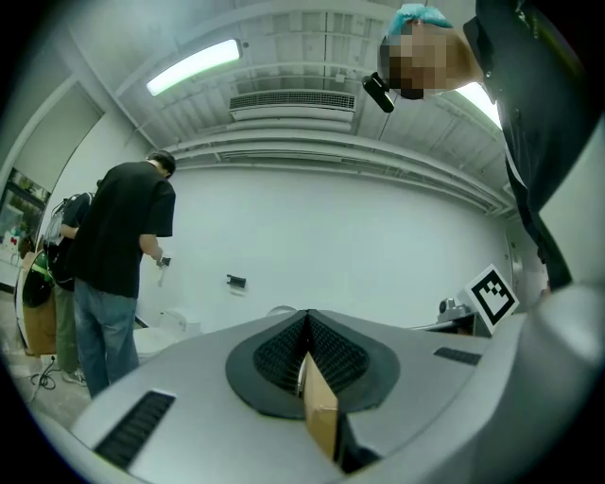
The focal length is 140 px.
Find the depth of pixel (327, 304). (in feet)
About 4.2 feet
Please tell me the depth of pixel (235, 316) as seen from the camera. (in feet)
About 4.2 feet
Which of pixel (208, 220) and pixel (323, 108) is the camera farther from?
Pixel (208, 220)
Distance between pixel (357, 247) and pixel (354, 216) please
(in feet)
About 1.2 feet
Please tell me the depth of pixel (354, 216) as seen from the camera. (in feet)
About 5.1 feet
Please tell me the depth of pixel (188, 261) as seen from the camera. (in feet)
About 4.8 feet
